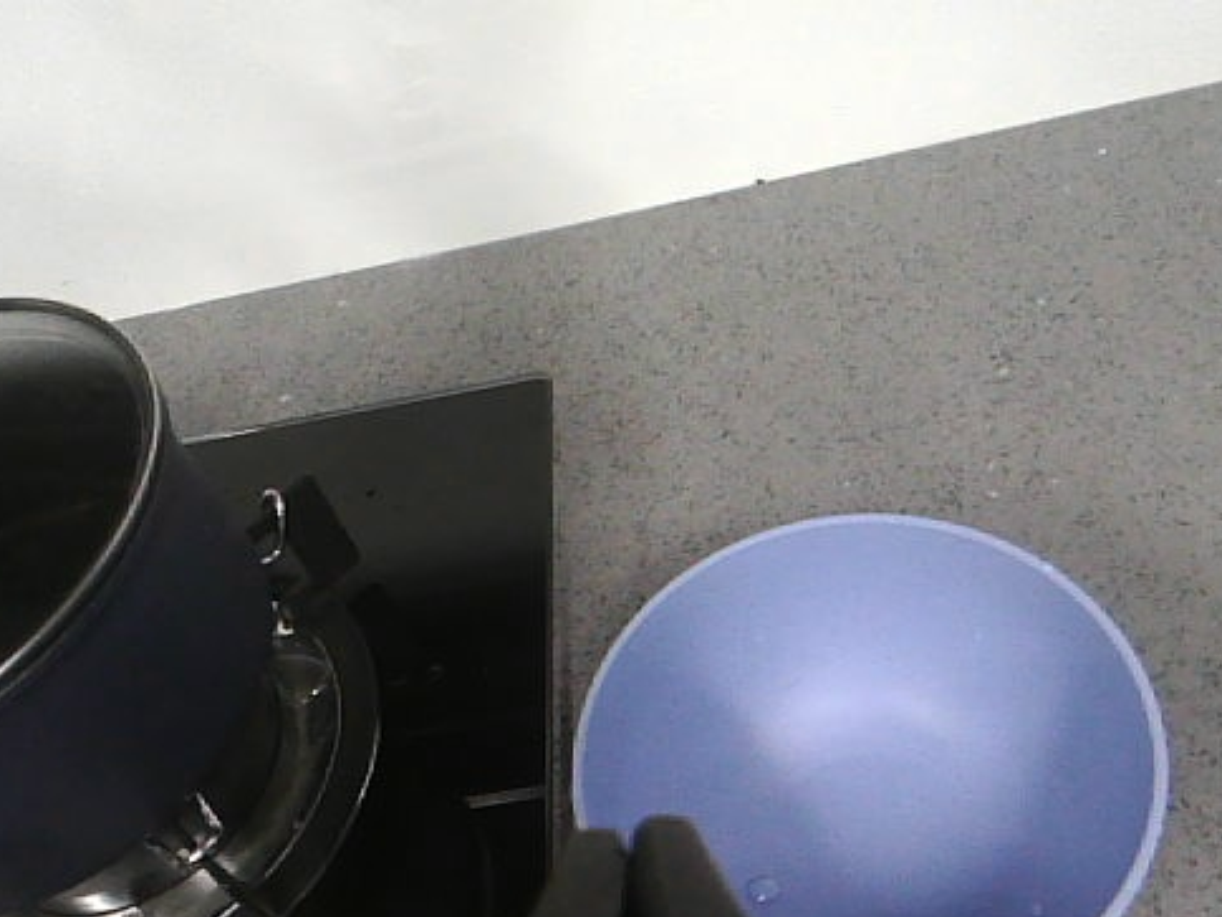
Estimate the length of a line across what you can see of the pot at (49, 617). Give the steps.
Actual size ≈ 17.1 cm
Edges: (46, 304), (46, 895)
Size in the image = 895 − 304 = 591 px
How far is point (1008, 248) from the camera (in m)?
0.515
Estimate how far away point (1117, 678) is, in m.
0.320
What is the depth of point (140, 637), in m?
0.320
